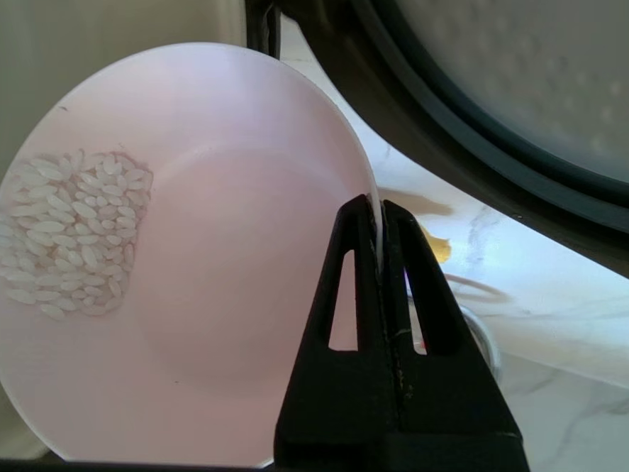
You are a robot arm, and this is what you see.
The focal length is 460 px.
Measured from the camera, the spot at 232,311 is 17.0 centimeters away.
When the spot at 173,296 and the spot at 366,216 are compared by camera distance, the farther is the spot at 173,296.
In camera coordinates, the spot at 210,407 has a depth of 16.5 centimeters.
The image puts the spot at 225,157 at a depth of 17.2 centimeters.
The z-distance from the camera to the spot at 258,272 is 16.8 centimeters.
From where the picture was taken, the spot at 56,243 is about 16.3 centimeters away.
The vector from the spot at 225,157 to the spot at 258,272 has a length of 4.5 centimeters.
